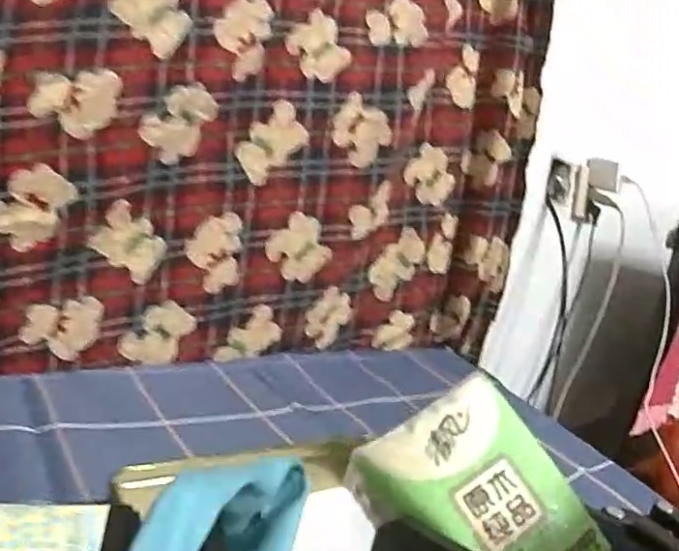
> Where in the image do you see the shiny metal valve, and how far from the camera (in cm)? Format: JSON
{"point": null, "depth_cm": null}
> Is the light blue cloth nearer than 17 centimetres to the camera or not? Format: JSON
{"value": true}
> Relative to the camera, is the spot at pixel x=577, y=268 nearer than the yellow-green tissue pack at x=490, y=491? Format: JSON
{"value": false}
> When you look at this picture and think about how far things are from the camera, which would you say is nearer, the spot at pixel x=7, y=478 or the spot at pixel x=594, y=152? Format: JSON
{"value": "spot at pixel x=7, y=478"}
